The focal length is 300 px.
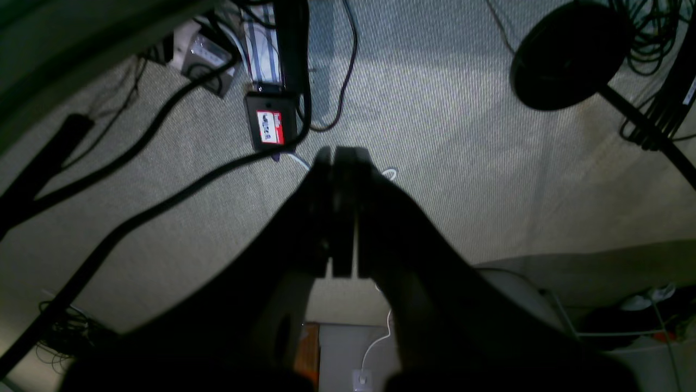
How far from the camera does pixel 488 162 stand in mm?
590

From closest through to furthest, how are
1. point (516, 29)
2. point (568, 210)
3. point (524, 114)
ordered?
point (516, 29)
point (524, 114)
point (568, 210)

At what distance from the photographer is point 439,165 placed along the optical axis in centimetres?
59.3

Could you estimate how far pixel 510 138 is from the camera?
55.4cm

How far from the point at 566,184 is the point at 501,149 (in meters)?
0.189

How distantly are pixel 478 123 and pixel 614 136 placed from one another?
0.268 metres

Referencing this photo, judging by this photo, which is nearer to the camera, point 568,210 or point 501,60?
point 501,60

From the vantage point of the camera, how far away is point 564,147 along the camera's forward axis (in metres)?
0.569

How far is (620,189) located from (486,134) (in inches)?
14.10

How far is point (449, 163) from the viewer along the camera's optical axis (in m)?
0.589

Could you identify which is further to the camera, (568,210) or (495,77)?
(568,210)

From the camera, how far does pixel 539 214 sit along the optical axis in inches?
26.99

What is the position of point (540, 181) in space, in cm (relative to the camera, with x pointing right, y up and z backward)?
(40.2, 3.2, -62.0)

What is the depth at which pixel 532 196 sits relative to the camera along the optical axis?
0.648 meters

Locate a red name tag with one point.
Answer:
[270,127]

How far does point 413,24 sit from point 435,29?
0.034m

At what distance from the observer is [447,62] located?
1.535ft

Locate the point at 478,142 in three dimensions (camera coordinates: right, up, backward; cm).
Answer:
(24.4, 10.1, -56.0)
